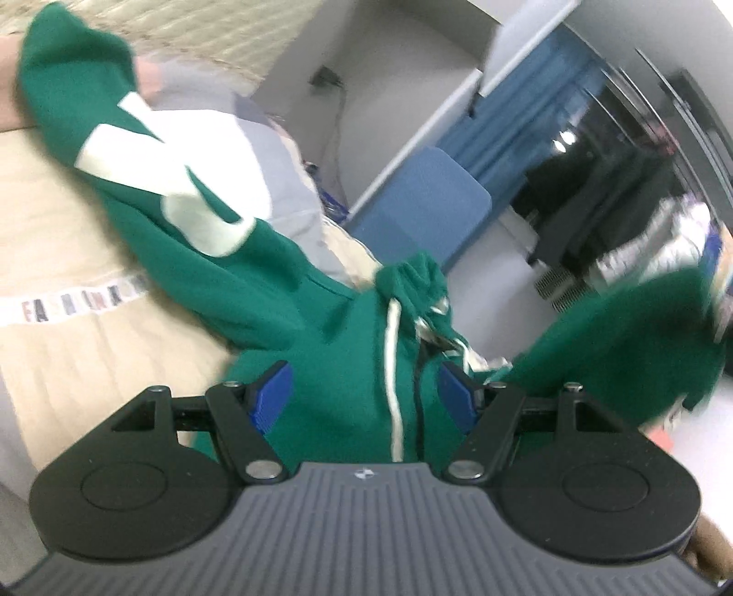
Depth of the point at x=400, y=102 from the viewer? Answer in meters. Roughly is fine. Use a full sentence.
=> From the lens, the point at x=400, y=102 is about 1.21 meters away.
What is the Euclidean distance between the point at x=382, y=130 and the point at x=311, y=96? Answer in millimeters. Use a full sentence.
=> The segment joining the point at x=382, y=130 and the point at x=311, y=96 has a length of 327 millimeters.
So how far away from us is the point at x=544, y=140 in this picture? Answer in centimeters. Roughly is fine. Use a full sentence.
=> The point at x=544, y=140 has a depth from the camera of 202 centimeters.
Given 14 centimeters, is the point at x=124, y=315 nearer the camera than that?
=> no
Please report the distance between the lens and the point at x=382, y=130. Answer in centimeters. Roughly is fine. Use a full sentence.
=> The distance from the camera to the point at x=382, y=130 is 125 centimeters.
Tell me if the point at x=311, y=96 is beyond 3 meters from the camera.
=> no
